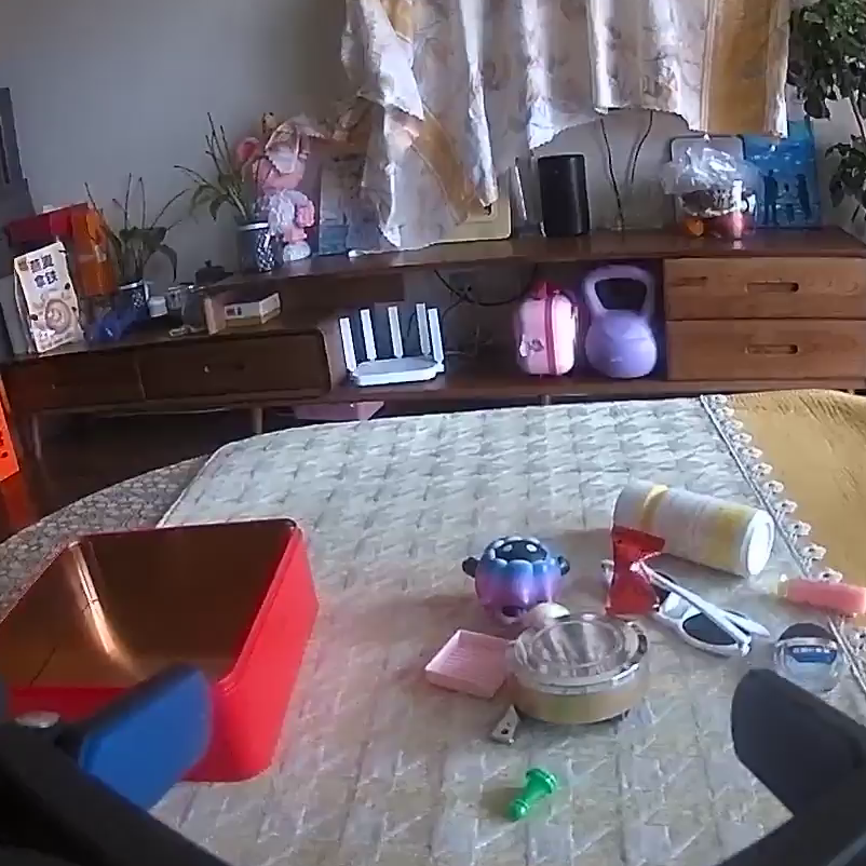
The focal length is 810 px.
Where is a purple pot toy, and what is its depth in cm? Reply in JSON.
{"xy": [513, 576], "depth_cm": 47.4}
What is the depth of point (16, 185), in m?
2.21
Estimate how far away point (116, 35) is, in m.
2.00
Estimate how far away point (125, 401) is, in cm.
215.1
